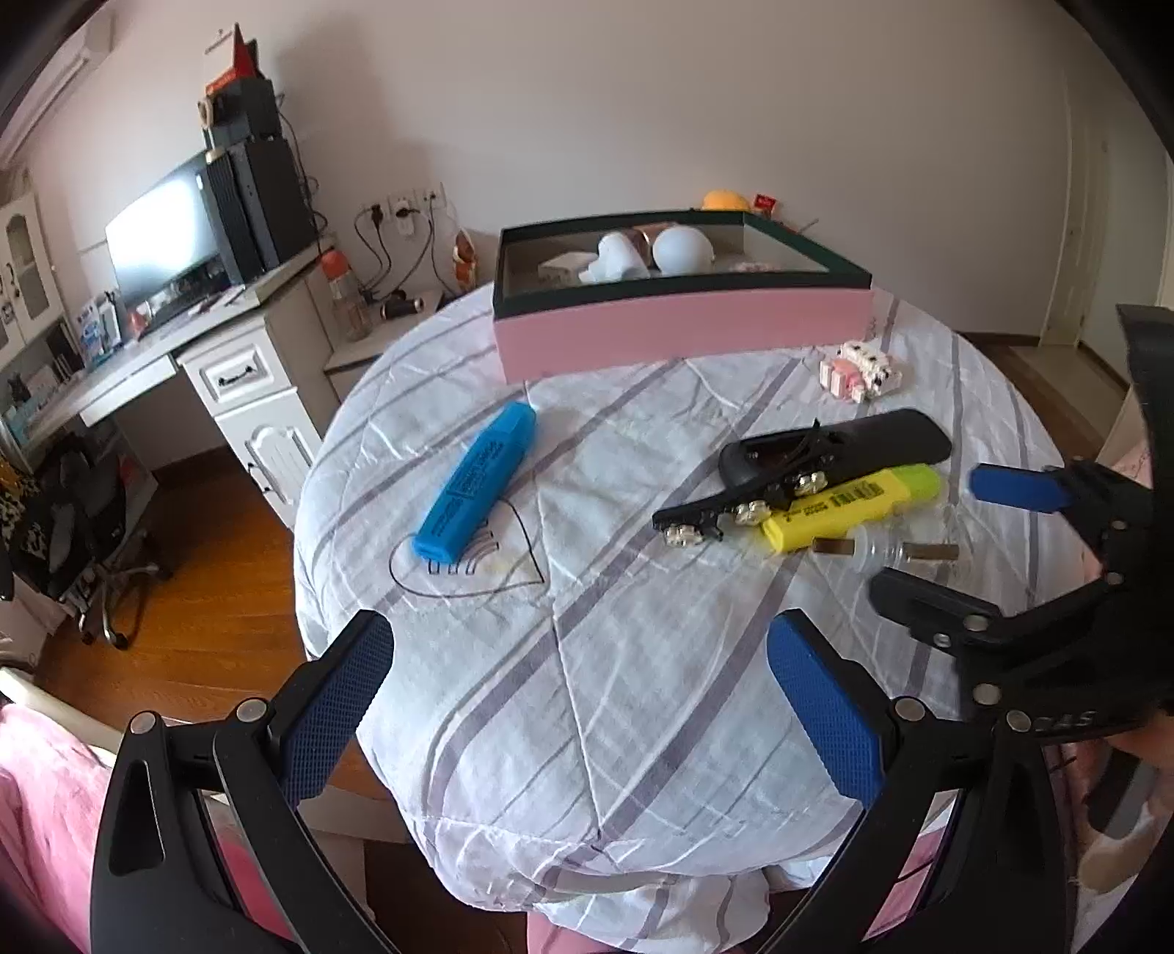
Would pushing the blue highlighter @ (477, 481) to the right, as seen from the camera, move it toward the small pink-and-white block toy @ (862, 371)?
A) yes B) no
A) yes
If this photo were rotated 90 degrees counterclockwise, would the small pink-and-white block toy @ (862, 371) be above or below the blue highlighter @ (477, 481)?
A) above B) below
A) above
